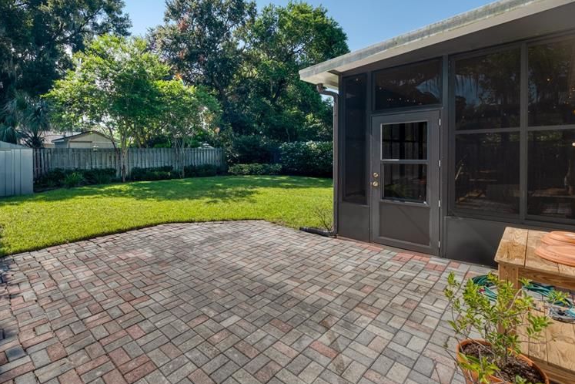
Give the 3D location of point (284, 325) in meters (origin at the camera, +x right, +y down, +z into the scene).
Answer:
(-0.05, 1.17, 2.65)

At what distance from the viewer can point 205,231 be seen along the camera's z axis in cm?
550

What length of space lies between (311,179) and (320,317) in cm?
1236

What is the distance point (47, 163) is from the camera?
1090 centimetres

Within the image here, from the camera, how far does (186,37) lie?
20.1 m

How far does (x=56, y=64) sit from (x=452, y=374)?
24608mm

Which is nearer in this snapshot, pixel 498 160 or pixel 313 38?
pixel 498 160

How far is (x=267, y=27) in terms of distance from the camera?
64.9ft

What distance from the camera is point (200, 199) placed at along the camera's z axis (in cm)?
864

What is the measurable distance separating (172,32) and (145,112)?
11466mm

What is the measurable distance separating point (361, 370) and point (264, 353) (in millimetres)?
701

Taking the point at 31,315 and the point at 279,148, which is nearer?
the point at 31,315

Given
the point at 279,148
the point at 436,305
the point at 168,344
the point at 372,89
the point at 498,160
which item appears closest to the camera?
the point at 168,344

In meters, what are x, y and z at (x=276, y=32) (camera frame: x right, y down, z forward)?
(-0.88, -11.25, 19.67)

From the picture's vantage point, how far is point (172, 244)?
469cm

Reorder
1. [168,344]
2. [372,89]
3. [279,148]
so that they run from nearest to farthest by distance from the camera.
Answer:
1. [168,344]
2. [372,89]
3. [279,148]

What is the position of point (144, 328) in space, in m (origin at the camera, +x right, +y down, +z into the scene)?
(-1.28, 1.19, 2.49)

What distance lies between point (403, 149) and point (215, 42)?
67.9ft

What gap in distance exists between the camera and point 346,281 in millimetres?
3576

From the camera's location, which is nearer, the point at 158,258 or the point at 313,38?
the point at 158,258

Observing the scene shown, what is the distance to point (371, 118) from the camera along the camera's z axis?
191 inches

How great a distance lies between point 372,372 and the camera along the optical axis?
2160mm

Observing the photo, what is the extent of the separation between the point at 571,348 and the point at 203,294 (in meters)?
2.92
